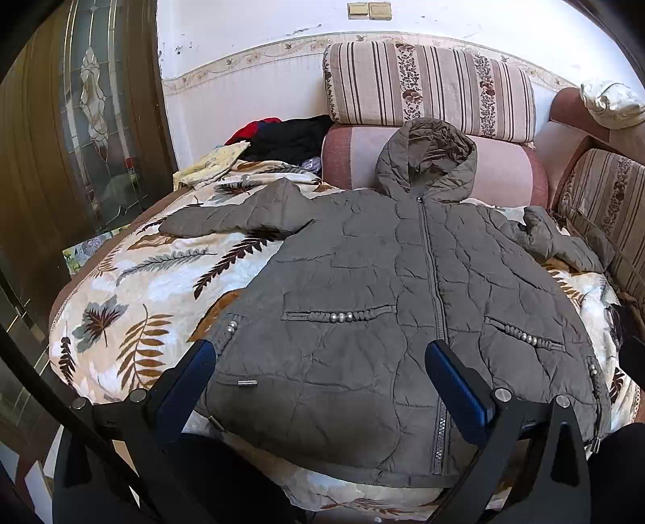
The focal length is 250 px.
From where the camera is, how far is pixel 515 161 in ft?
1.866

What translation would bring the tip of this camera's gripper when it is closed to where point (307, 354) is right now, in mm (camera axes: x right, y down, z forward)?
(-14, 55, 120)

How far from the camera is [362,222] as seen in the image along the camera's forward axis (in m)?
0.479

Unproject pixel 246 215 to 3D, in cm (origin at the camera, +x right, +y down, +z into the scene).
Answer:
(-15.2, -11.0, 48.5)

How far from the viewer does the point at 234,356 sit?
0.245 meters

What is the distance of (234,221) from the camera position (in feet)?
1.586

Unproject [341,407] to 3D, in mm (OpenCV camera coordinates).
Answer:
(19, 125, 200)

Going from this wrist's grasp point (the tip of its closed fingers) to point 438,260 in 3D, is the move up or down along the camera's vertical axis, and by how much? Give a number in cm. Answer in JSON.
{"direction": "up", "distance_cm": 4.9}

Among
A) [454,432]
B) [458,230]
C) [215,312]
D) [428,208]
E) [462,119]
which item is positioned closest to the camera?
[454,432]

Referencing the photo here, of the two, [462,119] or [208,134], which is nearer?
[462,119]

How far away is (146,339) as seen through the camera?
0.292 m

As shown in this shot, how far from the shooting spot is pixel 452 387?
0.079 m

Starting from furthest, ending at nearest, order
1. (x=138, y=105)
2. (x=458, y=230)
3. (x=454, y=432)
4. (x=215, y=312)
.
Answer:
(x=138, y=105) > (x=458, y=230) > (x=215, y=312) > (x=454, y=432)

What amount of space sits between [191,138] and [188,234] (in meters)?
0.927

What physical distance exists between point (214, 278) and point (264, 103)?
905 millimetres

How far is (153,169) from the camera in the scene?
97.9 centimetres

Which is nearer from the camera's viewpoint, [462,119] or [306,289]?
[306,289]

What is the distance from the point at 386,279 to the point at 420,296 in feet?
0.185

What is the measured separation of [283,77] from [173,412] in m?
1.146

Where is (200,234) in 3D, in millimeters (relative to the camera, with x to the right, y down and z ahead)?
(-266, -78, 502)

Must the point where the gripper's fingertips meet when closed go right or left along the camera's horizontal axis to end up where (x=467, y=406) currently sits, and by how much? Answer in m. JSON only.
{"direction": "right", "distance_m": 0.051}

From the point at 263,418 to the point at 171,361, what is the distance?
16.2 cm

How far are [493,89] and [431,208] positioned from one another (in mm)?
563

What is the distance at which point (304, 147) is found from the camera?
813 mm

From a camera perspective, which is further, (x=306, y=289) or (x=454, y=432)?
(x=306, y=289)

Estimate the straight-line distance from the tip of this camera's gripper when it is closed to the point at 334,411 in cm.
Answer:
11.5

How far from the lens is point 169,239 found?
526 mm
